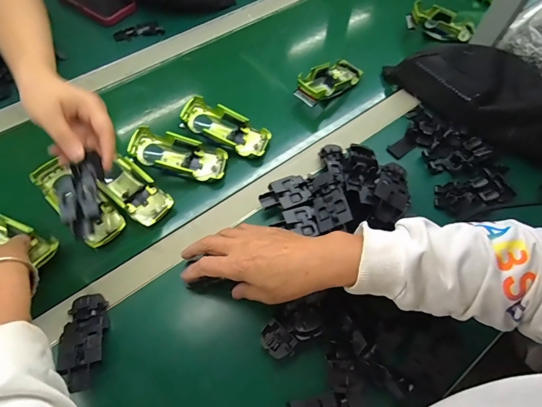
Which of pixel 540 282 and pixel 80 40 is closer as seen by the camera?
pixel 540 282

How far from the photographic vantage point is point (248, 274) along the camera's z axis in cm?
32.8

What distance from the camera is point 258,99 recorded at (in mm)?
572

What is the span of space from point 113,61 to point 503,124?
649mm

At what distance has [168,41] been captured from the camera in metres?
0.627

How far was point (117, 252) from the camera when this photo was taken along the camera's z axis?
0.443m

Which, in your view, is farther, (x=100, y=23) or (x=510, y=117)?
(x=100, y=23)

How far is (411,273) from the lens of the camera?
29.4 cm

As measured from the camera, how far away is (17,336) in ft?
0.868

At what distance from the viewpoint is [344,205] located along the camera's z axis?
0.407m

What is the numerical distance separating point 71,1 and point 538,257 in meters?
0.851

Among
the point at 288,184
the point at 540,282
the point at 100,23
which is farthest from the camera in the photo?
the point at 100,23

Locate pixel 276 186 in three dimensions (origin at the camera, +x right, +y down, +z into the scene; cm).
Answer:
(0.8, -2.3, 44.8)

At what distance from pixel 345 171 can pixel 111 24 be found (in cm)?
54.3

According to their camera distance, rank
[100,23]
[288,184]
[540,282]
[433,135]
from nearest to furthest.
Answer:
[540,282], [288,184], [433,135], [100,23]

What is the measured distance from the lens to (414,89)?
0.555 m

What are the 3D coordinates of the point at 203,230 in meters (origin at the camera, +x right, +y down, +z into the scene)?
(-0.091, 0.037, 0.446)

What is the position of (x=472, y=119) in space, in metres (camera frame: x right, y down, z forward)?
(0.310, -0.129, 0.514)

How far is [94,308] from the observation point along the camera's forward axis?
0.383 metres

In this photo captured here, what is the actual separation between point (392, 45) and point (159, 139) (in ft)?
1.745

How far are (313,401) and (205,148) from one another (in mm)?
356

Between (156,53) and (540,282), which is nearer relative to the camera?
(540,282)

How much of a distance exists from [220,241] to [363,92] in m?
0.392
